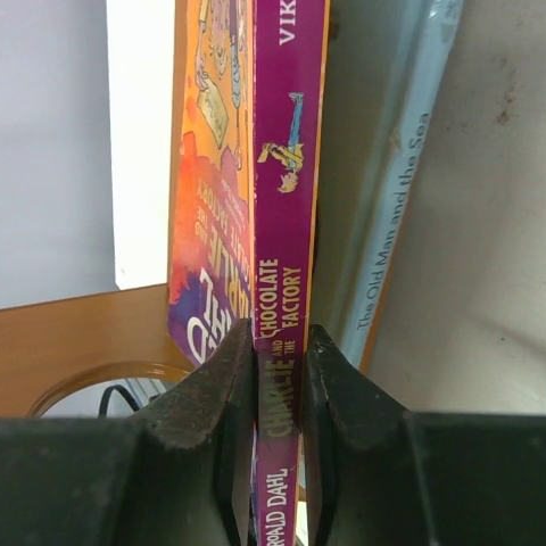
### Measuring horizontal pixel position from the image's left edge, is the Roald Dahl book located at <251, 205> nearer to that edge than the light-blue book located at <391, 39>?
yes

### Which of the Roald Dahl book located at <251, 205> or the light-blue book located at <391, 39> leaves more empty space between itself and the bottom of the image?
the light-blue book

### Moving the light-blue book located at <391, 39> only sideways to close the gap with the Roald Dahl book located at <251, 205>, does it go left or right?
left

